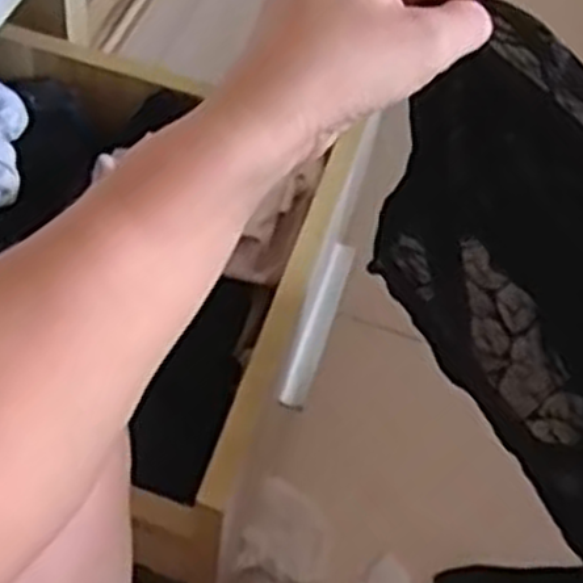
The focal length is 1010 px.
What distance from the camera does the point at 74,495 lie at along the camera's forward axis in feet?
1.125

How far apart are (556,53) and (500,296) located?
0.139 meters

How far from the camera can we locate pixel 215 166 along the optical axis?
0.339 metres

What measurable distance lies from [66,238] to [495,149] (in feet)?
0.711

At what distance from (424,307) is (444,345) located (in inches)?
1.09

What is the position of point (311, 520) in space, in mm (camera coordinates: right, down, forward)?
(15, 176, 818)

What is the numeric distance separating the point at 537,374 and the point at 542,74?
0.167 metres

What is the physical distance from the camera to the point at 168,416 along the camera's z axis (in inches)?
27.59

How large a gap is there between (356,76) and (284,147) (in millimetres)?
35

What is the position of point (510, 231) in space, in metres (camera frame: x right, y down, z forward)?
(0.103, -0.029, 0.488)

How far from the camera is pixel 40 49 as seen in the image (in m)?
0.815

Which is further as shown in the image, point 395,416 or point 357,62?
point 395,416

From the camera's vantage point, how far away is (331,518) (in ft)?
2.692

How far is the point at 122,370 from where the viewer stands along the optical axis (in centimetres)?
34.0

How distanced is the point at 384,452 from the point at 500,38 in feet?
1.572

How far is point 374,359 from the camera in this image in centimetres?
84.5

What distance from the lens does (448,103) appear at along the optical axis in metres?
0.458

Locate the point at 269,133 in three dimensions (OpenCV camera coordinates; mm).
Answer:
(-7, -54, 343)

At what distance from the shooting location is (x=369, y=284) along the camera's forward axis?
86.3 cm
